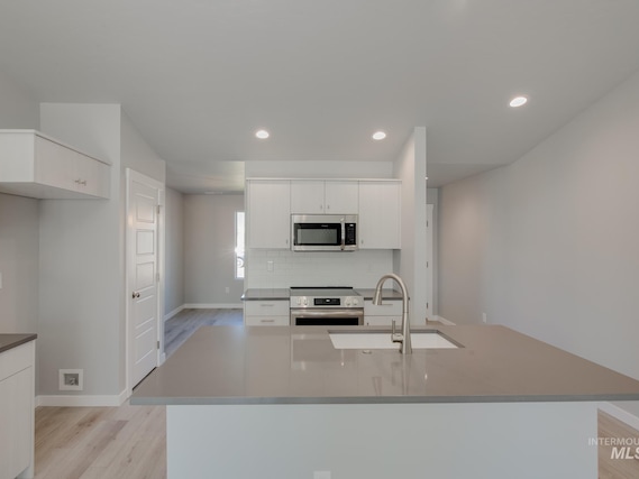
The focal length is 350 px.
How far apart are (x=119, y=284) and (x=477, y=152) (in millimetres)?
3970

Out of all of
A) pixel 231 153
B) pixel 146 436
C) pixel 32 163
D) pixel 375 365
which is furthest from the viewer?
pixel 231 153

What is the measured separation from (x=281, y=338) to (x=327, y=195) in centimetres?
241

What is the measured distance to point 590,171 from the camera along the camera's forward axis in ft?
10.7

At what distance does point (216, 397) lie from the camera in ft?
4.02

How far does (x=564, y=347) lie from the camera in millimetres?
3539

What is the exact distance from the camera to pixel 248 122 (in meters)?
3.46

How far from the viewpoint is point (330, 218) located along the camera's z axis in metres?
4.03

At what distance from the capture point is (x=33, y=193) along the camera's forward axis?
8.71ft

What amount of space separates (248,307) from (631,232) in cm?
342

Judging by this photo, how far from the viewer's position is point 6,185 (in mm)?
2242

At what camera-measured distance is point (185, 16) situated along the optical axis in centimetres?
222

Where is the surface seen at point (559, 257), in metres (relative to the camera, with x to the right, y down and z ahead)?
(2.43, 0.18, 3.63)

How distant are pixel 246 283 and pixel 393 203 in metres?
2.00

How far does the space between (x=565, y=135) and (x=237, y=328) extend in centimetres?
360

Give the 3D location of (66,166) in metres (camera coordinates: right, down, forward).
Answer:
(-1.82, -0.53, 2.50)

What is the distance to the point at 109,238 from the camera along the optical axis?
307 centimetres

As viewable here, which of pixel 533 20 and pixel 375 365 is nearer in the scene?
pixel 375 365

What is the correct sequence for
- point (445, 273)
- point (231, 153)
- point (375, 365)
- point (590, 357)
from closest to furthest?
point (375, 365), point (590, 357), point (231, 153), point (445, 273)

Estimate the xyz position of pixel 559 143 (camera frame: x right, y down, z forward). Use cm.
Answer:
(242, -97, 361)

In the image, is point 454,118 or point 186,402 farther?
point 454,118

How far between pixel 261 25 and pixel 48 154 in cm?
165

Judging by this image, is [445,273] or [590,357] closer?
[590,357]
